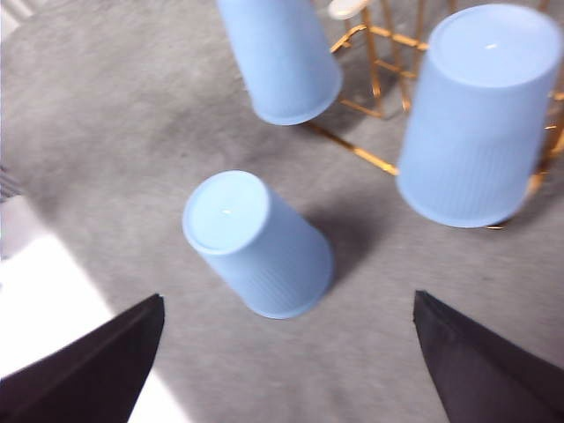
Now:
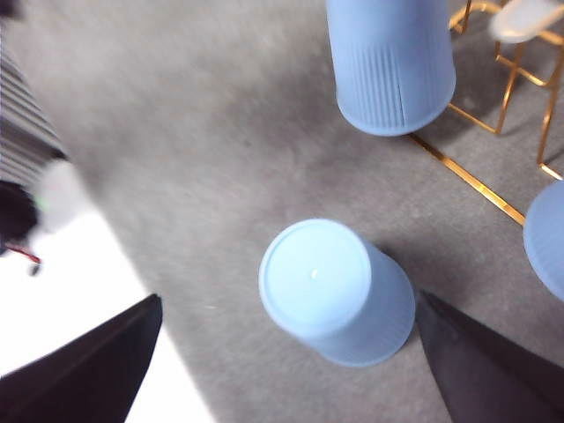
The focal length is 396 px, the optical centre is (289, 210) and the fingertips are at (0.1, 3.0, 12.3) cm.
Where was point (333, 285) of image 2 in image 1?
[241, 216]
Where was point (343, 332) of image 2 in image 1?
[249, 249]
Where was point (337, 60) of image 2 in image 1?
[242, 63]
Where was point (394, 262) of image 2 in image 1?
[311, 225]
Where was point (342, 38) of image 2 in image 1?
[241, 39]
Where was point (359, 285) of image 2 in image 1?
[260, 210]
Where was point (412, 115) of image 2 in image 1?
[309, 105]
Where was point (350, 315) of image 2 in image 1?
[252, 233]
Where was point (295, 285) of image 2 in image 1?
[212, 222]
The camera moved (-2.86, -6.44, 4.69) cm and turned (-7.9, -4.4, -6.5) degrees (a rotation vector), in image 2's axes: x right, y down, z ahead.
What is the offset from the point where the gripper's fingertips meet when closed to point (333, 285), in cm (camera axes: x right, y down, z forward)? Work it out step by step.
Same point in image 1: (241, 216)
Lens distortion: small
With the camera's turn undone = (241, 216) rotated by (7.9, 4.4, 6.5) degrees = (274, 158)
Disparity in y = 158 - 285 = -127 px
Pixels from centre = 158 - 210 = -52 px
Depth = (focal length * move down - pixels from centre * move ahead) / disparity = (396 * (-6.44) - (-52) * 4.69) / (-127) = (-2550.24 - (-243.88)) / (-127) = -2306.36 / (-127) = 18.2 cm
Right of the camera = (x - centre x) * depth / focal length = (333 - 289) * 18.2 / 396 = 2.0 cm
Down from the camera = (y - centre y) * depth / focal length = (285 - 210) * 18.2 / 396 = 3.4 cm
From the fingertips = (right, down, depth) - fingertips = (2.0, 3.4, 18.2) - (0.1, 3.0, 12.3) = (1.9, 0.4, 5.9) cm
If I closed now, would that point be between the fingertips? no
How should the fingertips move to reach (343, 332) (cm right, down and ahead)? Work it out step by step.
Same point in image 1: (249, 249)
Lens distortion: small
With the camera's turn undone = (249, 249) rotated by (7.9, 4.4, 6.5) degrees = (279, 191)
Disparity in y = 191 - 332 = -141 px
Pixels from centre = 191 - 210 = -19 px
Depth = (focal length * move down - pixels from centre * move ahead) / disparity = (396 * (-6.44) - (-19) * 4.69) / (-141) = (-2550.24 - (-89.11)) / (-141) = -2461.13 / (-141) = 17.5 cm
Right of the camera = (x - centre x) * depth / focal length = (343 - 289) * 17.5 / 396 = 2.4 cm
Down from the camera = (y - centre y) * depth / focal length = (332 - 210) * 17.5 / 396 = 5.4 cm
From the fingertips = (right, down, depth) - fingertips = (2.4, 5.4, 17.5) - (0.1, 3.0, 12.3) = (2.3, 2.4, 5.2) cm
If I closed now, would that point be between the fingertips? no
